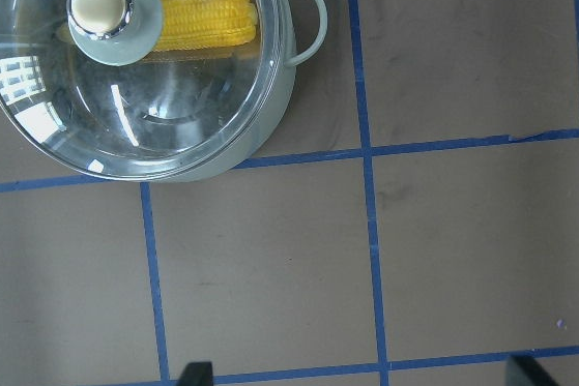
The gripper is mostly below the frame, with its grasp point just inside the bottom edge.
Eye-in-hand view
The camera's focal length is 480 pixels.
Input: Robot hand: nearer to the corn at pixel x=206, y=18 or to the lid?
(A) the corn
(B) the lid
Output: (B)
